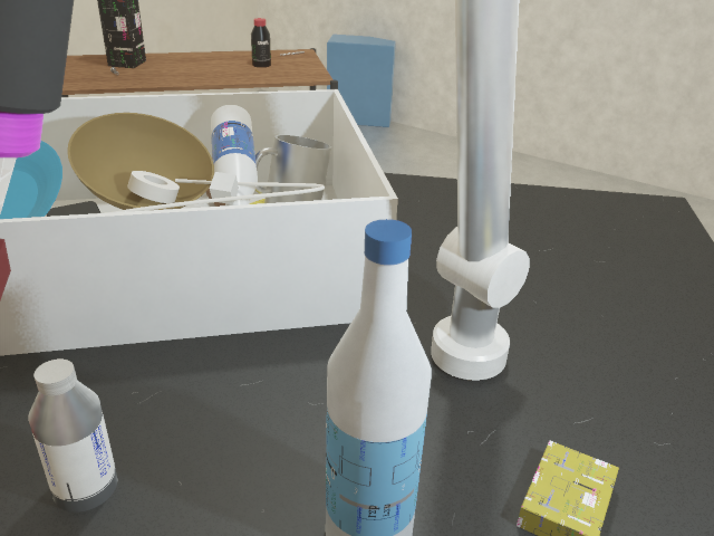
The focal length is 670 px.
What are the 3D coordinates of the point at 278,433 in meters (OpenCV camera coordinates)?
(-0.080, 0.168, 0.683)

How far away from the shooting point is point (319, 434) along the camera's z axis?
0.684 meters

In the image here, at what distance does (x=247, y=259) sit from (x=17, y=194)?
0.317 m

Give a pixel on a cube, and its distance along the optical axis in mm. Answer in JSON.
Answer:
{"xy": [224, 187], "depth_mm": 848}

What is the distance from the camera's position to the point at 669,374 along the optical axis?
2.561ft

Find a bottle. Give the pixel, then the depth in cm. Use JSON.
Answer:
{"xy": [377, 400], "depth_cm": 45.8}

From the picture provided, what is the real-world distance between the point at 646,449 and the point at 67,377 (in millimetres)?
553

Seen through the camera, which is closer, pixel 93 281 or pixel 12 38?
pixel 12 38

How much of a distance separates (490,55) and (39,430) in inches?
18.89

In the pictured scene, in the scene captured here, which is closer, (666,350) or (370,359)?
(370,359)

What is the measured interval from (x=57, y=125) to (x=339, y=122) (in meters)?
0.433

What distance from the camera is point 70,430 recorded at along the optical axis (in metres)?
0.548

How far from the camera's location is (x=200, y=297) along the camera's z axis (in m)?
0.782

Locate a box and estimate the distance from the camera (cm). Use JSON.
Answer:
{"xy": [568, 494], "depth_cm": 59.8}

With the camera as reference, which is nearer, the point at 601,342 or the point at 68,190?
the point at 601,342

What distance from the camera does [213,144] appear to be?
94.9cm

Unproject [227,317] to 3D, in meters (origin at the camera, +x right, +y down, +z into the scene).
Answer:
(-0.155, 0.059, 0.804)

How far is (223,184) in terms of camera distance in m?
0.850

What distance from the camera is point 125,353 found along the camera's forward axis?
0.781m

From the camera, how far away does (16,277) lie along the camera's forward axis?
72.3 cm
